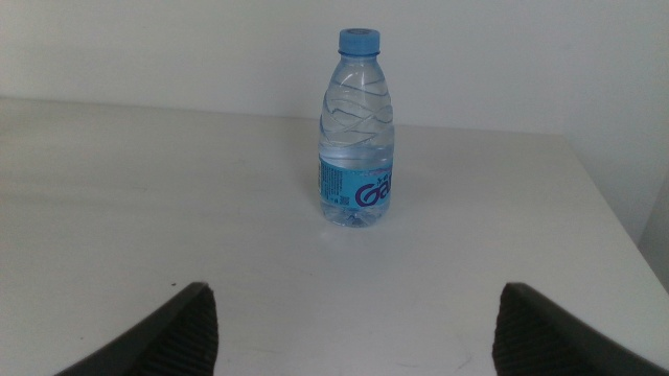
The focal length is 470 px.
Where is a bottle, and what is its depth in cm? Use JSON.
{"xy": [356, 144], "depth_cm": 38.3}
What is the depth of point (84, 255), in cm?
38.7
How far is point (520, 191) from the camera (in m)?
0.49
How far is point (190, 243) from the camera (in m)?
0.40
